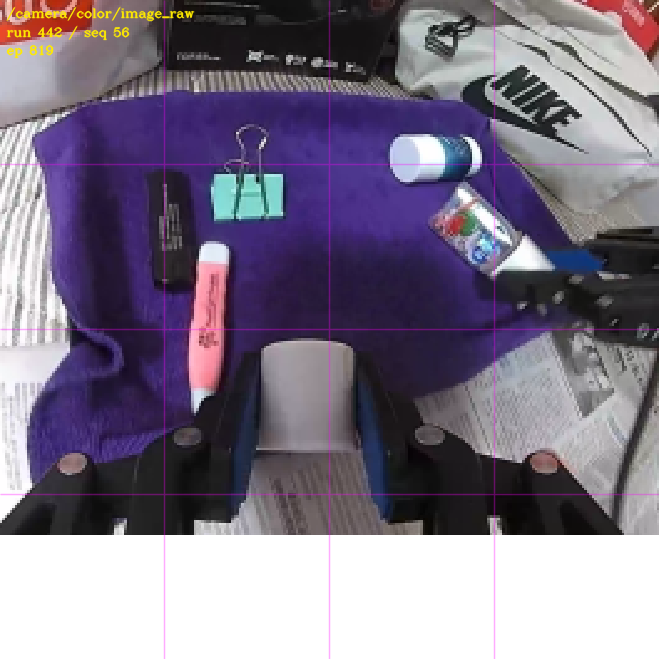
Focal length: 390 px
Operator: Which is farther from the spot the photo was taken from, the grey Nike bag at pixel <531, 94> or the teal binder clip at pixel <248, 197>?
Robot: The grey Nike bag.
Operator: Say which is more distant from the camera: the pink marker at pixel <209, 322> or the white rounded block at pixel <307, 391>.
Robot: The pink marker.
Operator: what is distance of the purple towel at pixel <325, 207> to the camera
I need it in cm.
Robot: ~24.8cm.
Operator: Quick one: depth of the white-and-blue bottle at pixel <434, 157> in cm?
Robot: ~26.9cm.
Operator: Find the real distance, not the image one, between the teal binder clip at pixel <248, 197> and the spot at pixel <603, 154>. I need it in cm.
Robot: ~35.9cm.
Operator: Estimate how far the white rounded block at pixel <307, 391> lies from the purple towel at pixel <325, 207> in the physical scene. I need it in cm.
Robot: ~16.5cm.
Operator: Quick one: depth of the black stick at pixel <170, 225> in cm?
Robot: ~19.2cm.
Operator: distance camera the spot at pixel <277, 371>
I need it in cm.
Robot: ~10.3cm.
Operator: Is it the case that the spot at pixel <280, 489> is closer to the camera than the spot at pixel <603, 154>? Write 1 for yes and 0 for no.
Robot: 1
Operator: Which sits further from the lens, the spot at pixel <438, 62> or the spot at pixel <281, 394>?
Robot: The spot at pixel <438, 62>.
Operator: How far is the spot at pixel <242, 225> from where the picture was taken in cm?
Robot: ~21.9cm.
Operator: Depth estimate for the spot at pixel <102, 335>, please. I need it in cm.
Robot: ~12.9cm.
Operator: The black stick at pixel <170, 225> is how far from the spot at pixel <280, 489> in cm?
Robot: ~14.4cm.
